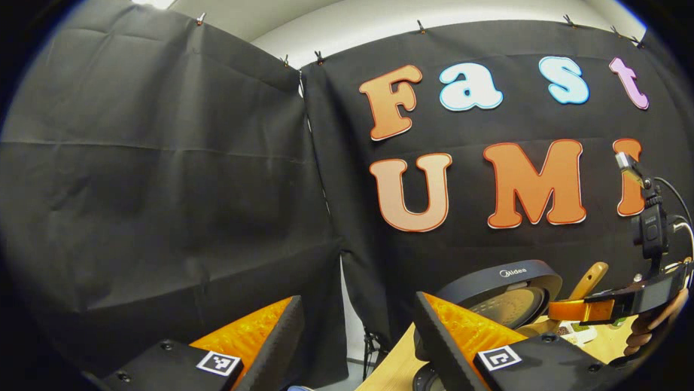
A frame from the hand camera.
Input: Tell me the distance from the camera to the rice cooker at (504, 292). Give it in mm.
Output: about 234 mm
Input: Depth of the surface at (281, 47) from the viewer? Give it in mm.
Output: about 1512 mm
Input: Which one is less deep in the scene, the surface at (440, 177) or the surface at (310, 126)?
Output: the surface at (440, 177)
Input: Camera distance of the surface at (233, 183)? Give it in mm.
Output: about 659 mm
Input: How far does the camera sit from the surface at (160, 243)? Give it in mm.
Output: about 414 mm
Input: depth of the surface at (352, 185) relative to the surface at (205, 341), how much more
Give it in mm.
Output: about 976 mm
